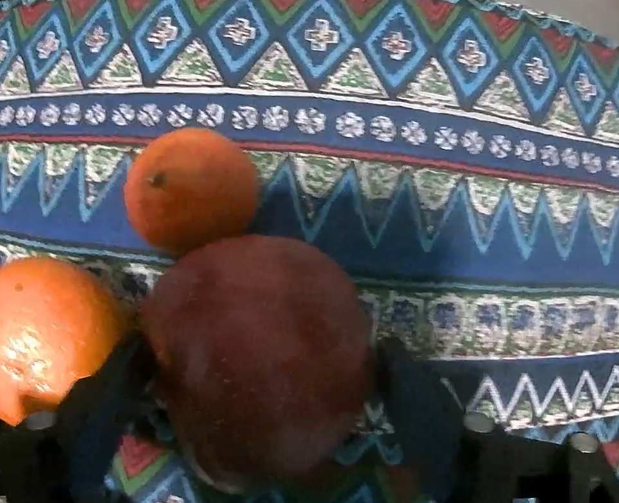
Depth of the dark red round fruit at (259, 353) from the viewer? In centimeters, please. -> Looks like 8.9 centimetres.
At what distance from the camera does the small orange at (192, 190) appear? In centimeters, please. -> Roughly 11.6 centimetres.
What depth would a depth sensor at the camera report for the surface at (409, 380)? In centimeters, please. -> 9.4 centimetres from the camera.
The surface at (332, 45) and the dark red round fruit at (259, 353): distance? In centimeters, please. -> roughly 13.8 centimetres
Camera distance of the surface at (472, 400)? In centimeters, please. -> The depth is 14.3 centimetres.
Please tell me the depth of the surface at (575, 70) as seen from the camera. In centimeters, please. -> I'd estimate 16.2 centimetres.
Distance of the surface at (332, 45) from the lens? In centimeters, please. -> About 16.1 centimetres.
